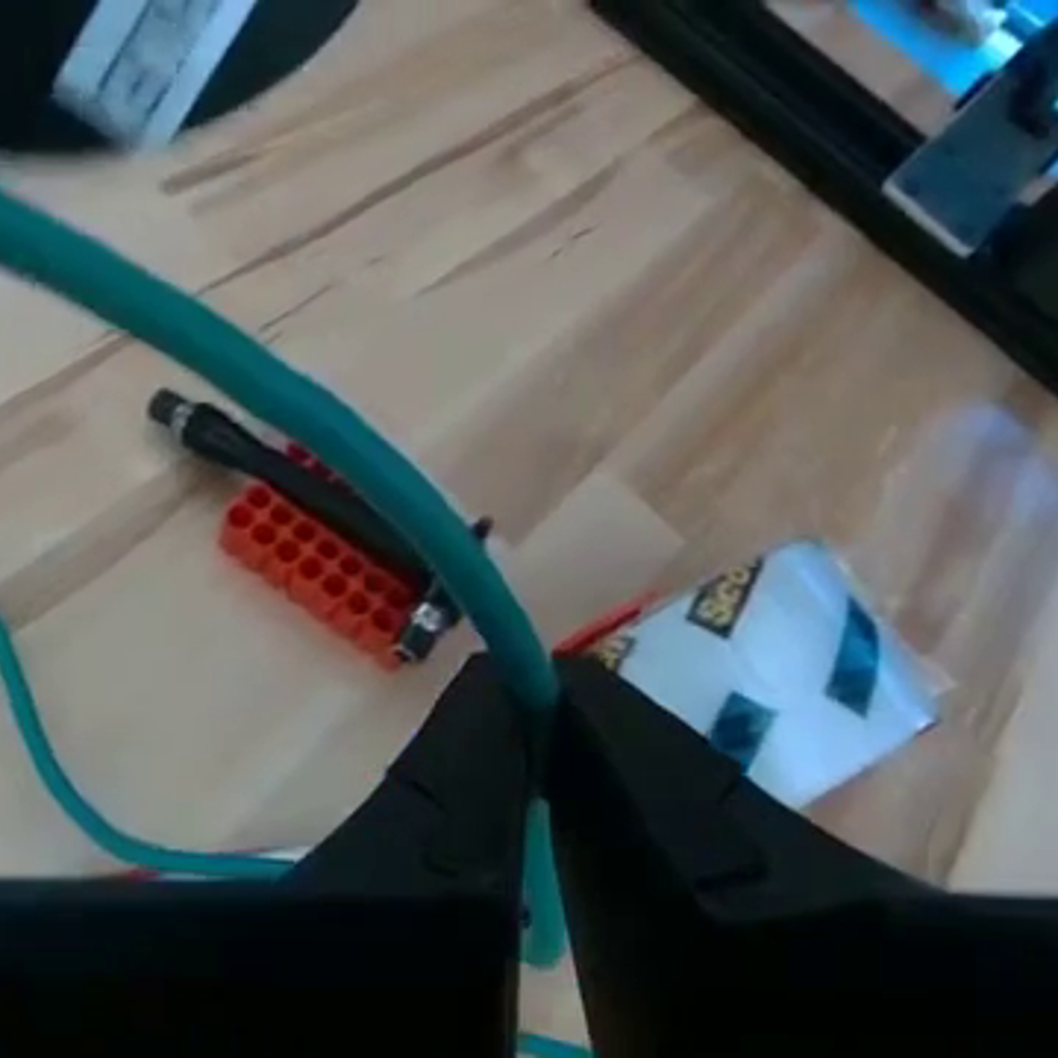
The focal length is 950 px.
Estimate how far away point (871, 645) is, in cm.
20.3
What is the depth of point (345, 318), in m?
0.32
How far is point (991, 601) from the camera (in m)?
0.36
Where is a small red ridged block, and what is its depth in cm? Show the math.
Position in the image: (357, 598)
Edges: (230, 506), (399, 628)
Size in the image = √((399 - 230)² + (628 - 506)²) = 208 px
Actual size ≈ 5.7 cm
Depth = focal length · actual size / size in the image = 950 · 5.7 / 208 = 26.0 cm
